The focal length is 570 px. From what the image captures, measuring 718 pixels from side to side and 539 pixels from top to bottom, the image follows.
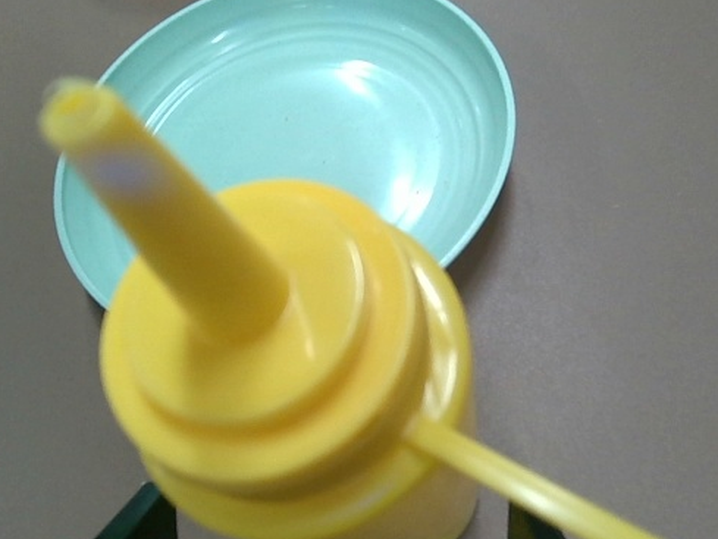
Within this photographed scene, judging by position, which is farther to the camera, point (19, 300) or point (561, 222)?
point (19, 300)

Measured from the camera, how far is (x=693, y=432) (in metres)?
0.183

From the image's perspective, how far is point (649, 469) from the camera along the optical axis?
0.594 ft

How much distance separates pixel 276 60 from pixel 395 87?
6.5 centimetres

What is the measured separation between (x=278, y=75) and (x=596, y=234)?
171 millimetres

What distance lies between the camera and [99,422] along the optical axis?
0.746ft

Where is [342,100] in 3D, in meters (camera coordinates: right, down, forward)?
(-0.007, -0.080, 0.274)

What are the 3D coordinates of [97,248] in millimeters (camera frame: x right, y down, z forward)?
(-110, -8, 244)

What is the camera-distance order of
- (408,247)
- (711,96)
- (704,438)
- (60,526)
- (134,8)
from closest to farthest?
(408,247) < (704,438) < (60,526) < (711,96) < (134,8)

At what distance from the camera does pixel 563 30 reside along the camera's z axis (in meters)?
0.277

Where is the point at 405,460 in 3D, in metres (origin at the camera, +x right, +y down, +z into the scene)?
(0.006, 0.022, 0.066)

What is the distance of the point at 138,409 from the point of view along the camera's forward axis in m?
0.063

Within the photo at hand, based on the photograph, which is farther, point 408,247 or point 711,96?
point 711,96

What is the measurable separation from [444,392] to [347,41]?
255 mm

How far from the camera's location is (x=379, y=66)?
27.8 cm

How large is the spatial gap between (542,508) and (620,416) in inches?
5.73

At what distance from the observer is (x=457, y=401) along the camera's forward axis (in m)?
0.069

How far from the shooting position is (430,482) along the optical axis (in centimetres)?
7.4

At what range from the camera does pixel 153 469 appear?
0.066 m

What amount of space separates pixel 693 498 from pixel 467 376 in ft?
0.489

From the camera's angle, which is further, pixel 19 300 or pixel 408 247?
pixel 19 300

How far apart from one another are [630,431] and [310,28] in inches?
9.35

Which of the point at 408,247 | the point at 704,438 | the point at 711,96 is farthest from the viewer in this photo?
the point at 711,96
